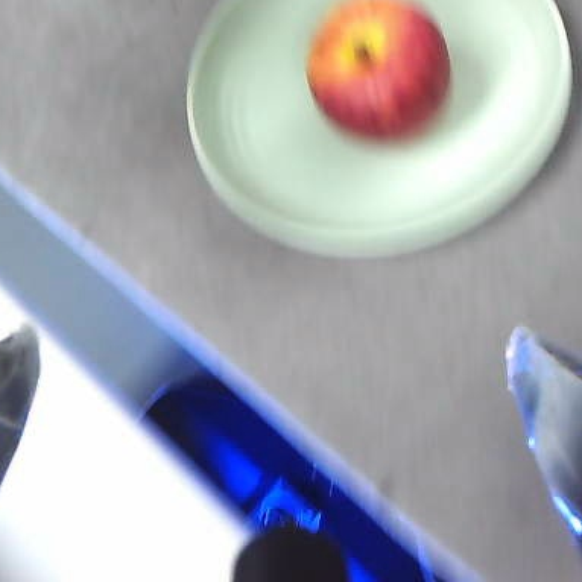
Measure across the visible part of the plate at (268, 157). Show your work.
Physical size: about 20.3 cm
Edge pixels: (187, 85), (572, 85)
Size in the image = 572 - 187 = 385 px
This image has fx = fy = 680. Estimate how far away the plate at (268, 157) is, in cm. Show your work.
Depth = focal length * physical size / size in the image = 680 * 20.3 / 385 = 35.9 cm
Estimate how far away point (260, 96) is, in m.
0.402
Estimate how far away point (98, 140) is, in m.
0.421
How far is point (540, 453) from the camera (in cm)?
12.1
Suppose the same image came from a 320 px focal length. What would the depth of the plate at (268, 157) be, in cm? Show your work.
Depth = focal length * physical size / size in the image = 320 * 20.3 / 385 = 16.9 cm
